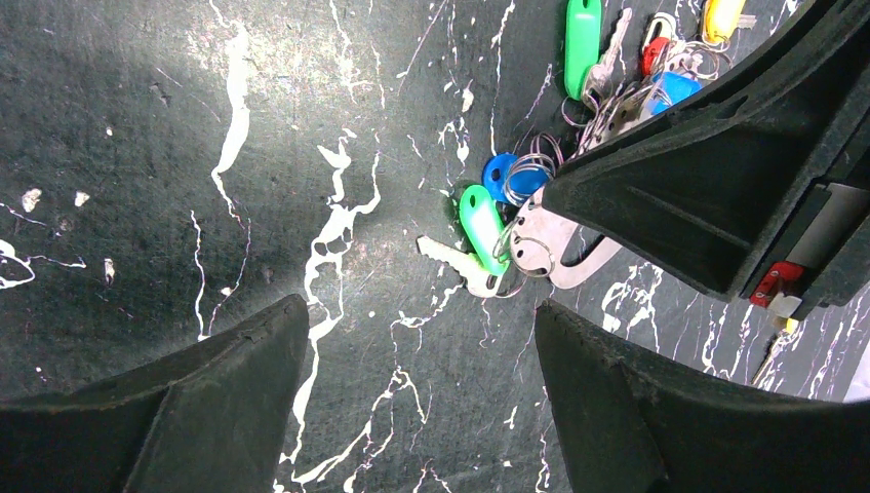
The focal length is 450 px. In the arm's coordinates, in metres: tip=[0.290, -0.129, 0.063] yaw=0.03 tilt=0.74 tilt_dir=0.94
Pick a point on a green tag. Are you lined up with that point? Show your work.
Green tag: pixel (478, 215)
Where the gripper would land, going straight down: (366, 262)
Offset right in the picture ≈ 0.052 m
Offset up in the picture ≈ 0.016 m
Picture right, in the arm's axes = (cos(yaw), sin(yaw)) = (cos(0.03), sin(0.03)) = (1.000, 0.030)
Picture up, in the arm's axes = (-sin(yaw), cos(yaw)) = (-0.030, 1.000)
Move = offset right × picture right + offset up × picture up = 0.052 × (1.000, 0.030) + 0.016 × (-0.030, 1.000) = (0.052, 0.018) m
Goal = tip + move = (0.290, -0.129) + (0.052, 0.018) = (0.342, -0.111) m
Length of the move = √(0.052² + 0.018²) = 0.055 m
Lined up (within 0.02 m)? 0.055 ≥ 0.02, so no
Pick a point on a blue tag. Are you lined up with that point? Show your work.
Blue tag: pixel (526, 180)
Where the gripper would land, going straight down: (366, 262)
Offset right in the picture ≈ 0.080 m
Offset up in the picture ≈ 0.030 m
Picture right, in the arm's axes = (cos(yaw), sin(yaw)) = (cos(0.03), sin(0.03)) = (1.000, 0.030)
Picture up, in the arm's axes = (-sin(yaw), cos(yaw)) = (-0.030, 1.000)
Move = offset right × picture right + offset up × picture up = 0.080 × (1.000, 0.030) + 0.030 × (-0.030, 1.000) = (0.079, 0.032) m
Goal = tip + move = (0.290, -0.129) + (0.079, 0.032) = (0.369, -0.097) m
Length of the move = √(0.079² + 0.032²) = 0.085 m
Lined up (within 0.02 m)? 0.085 ≥ 0.02, so no
